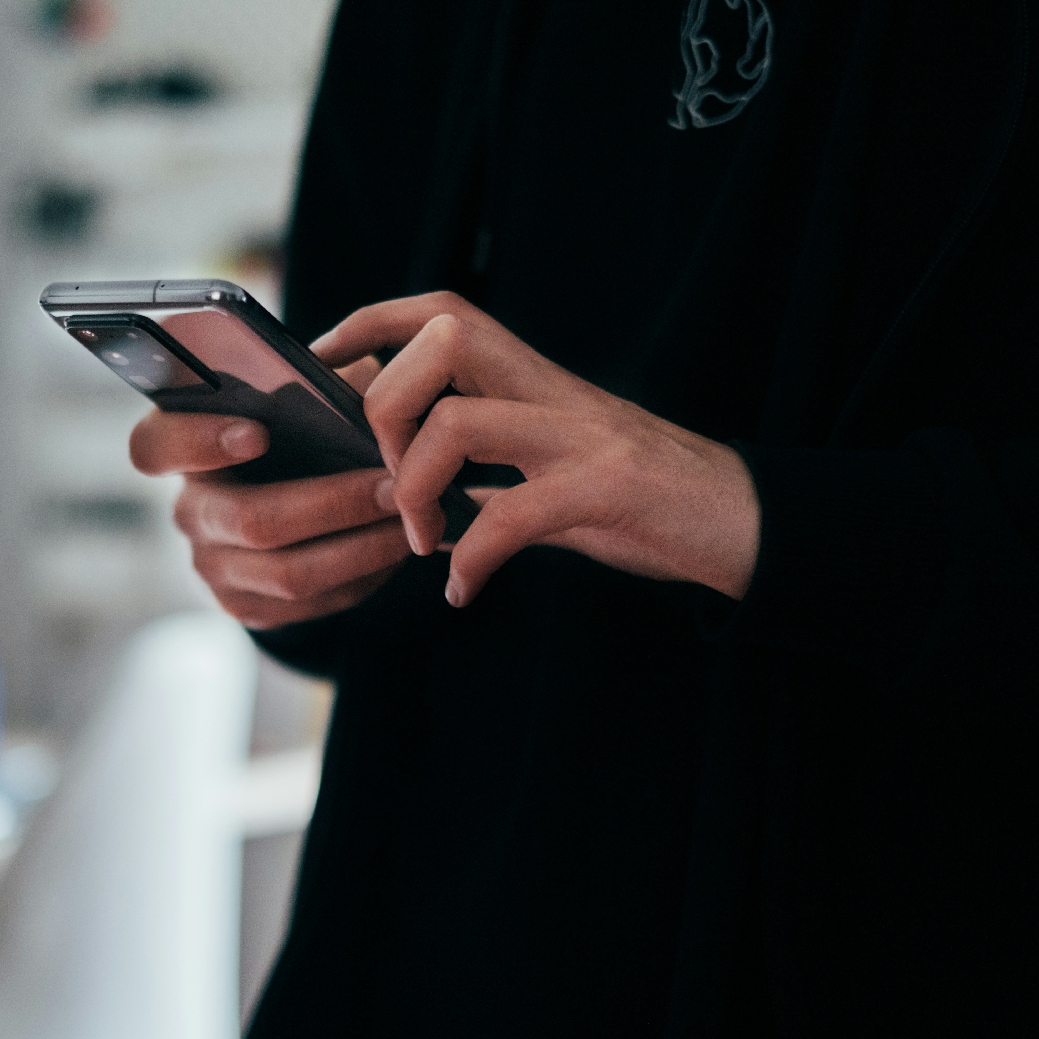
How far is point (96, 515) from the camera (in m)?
2.664
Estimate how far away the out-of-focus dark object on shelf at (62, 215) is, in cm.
249.4
